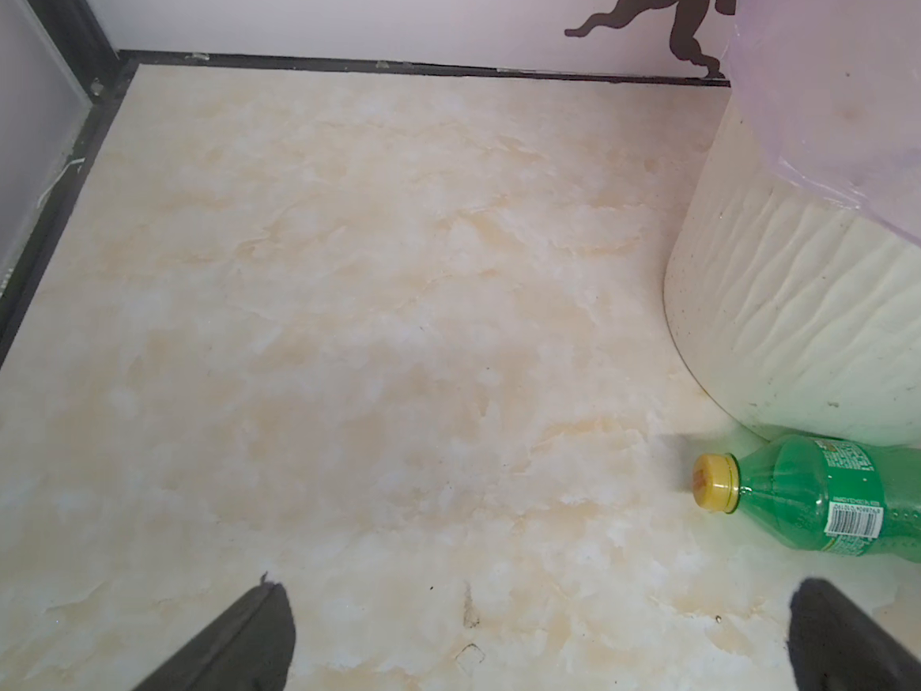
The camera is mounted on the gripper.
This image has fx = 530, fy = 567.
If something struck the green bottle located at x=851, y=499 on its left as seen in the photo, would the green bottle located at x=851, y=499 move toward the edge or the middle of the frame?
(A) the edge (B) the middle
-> A
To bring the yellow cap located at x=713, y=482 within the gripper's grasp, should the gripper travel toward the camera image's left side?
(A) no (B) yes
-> A
